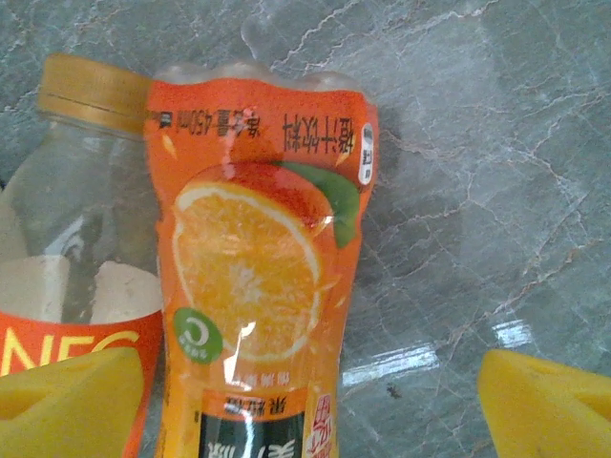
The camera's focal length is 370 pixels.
You're trying to reach the yellow-capped bottle located at column 86, row 219. Move left or right?
left
You're trying to reach the orange juice bottle located at column 253, row 286. Move left or right?
left
How much up-down offset separates the yellow-capped bottle located at column 86, row 219 from the TCP's approach line in the tool frame? (Unit: inches)
up 1.0 inches
In the image, to point at the orange juice bottle located at column 253, row 286, up or down for the end effector?
up
How far forward is the yellow-capped bottle located at column 86, row 219, measured from the fingertips along where the gripper points? (Unit: inches)
1.4 inches
